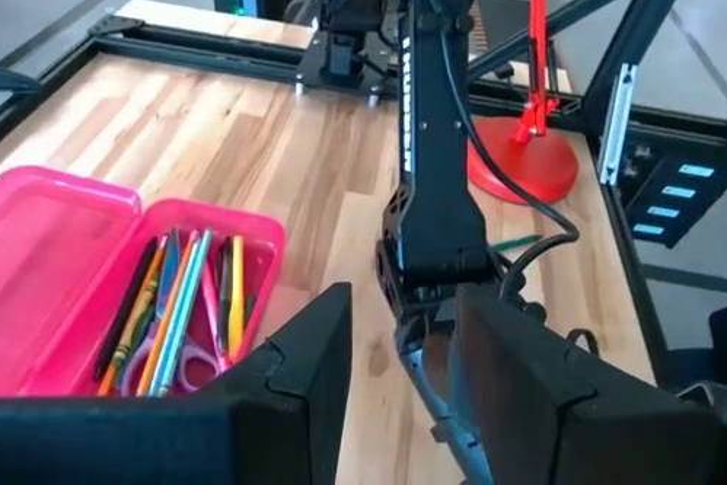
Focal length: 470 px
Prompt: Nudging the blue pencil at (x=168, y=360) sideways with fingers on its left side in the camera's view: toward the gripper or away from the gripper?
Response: toward the gripper

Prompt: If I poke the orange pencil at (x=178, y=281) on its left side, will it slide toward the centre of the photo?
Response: yes

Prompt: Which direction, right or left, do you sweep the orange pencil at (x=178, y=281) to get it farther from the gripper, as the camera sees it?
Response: left

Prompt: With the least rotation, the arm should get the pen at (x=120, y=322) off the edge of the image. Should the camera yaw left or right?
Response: right

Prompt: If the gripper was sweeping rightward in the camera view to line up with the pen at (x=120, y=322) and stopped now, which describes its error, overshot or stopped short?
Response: overshot

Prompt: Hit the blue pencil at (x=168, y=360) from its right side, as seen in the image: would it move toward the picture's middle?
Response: no

